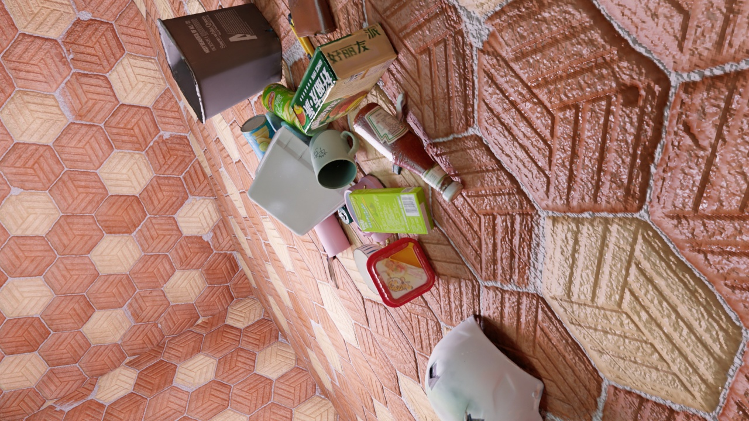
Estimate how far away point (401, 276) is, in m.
1.02
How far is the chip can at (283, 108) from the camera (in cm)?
120.2
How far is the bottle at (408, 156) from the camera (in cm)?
84.9
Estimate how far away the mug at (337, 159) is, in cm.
108.9
